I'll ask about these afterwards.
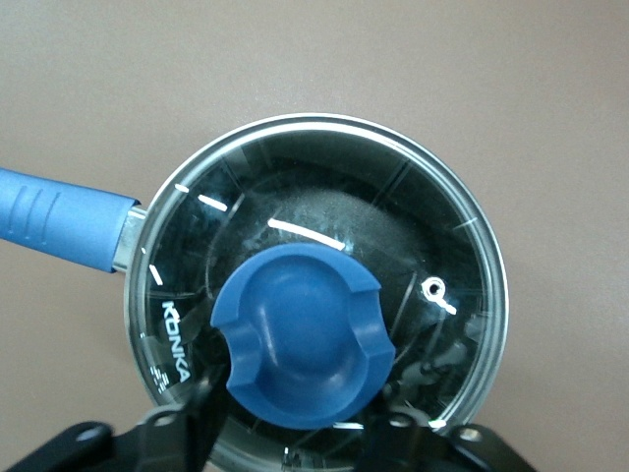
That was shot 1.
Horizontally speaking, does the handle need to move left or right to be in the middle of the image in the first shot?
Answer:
right
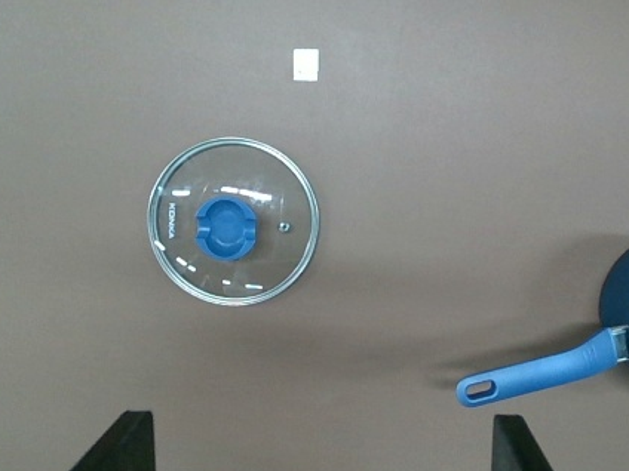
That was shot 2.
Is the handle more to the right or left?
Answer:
right
